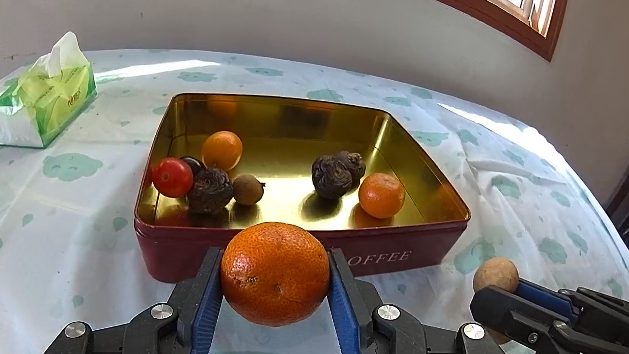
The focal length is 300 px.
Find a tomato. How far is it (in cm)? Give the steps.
Location: (171, 174)
Endpoints: (172, 157), (172, 197)
Span in pixels = 197 - 157 = 40 px
Actual span ~ 2.8 cm
Depth = focal length * actual span / span in pixels = 300 * 2.8 / 40 = 21.0 cm
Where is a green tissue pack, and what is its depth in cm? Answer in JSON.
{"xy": [35, 108], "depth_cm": 22.9}
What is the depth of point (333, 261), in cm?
10.9
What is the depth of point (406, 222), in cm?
24.7
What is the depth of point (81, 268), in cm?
16.2
